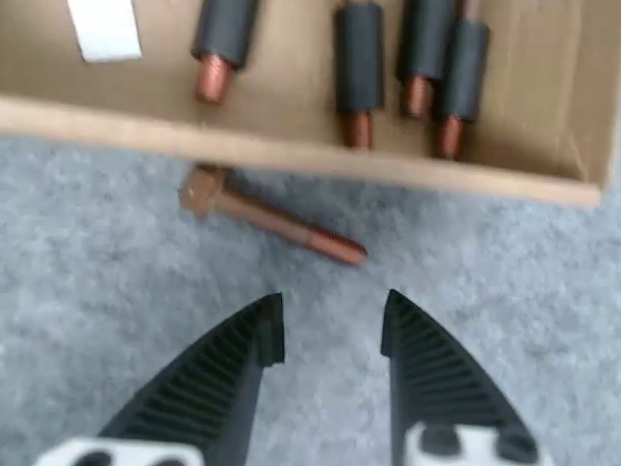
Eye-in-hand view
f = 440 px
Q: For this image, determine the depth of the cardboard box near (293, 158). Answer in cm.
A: Approximately 9.6 cm.
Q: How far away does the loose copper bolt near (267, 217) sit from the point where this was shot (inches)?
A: About 6.2 in from the camera.
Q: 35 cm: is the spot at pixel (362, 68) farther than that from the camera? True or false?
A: False
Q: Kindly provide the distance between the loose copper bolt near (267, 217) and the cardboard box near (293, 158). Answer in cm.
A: About 6.2 cm, straight-line.
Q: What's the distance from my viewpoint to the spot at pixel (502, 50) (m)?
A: 0.174 m or so.
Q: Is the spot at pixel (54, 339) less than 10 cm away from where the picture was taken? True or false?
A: False
